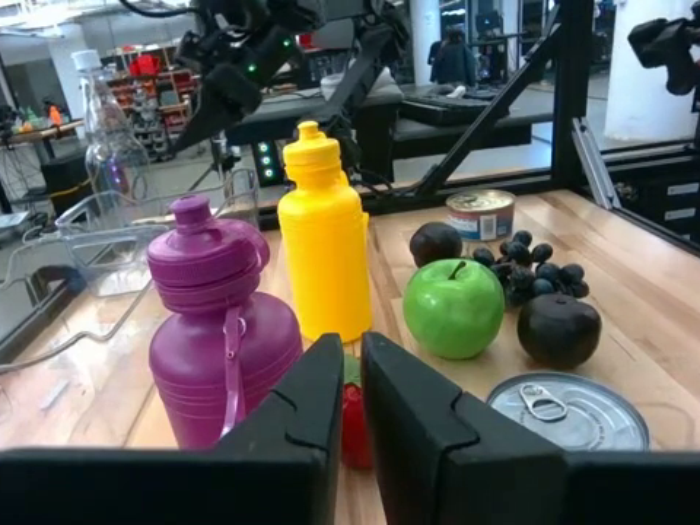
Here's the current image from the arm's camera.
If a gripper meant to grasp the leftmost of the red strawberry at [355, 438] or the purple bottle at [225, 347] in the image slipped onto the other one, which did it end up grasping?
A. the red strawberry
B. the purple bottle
A
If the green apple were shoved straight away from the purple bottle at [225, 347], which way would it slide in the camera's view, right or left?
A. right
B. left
A
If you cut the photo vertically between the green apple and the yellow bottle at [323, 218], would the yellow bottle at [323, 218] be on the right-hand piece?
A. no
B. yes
A
